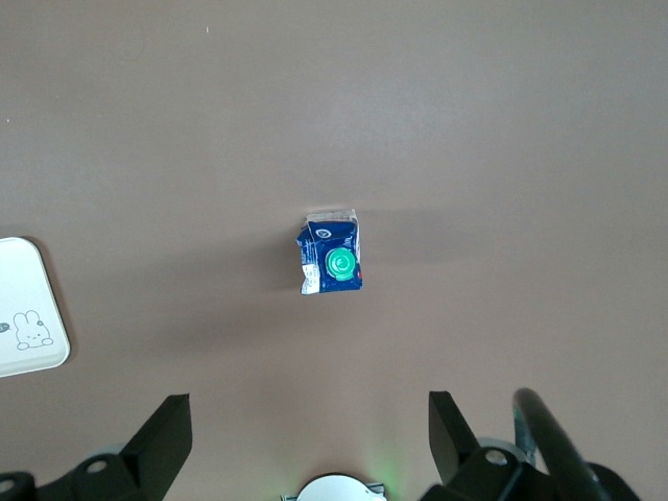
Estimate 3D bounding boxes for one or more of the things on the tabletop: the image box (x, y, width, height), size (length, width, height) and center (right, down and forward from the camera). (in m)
- blue milk carton: [296, 210, 66, 84]; [0.076, 0.069, 0.208]; [-0.004, -0.010, 0.537] m

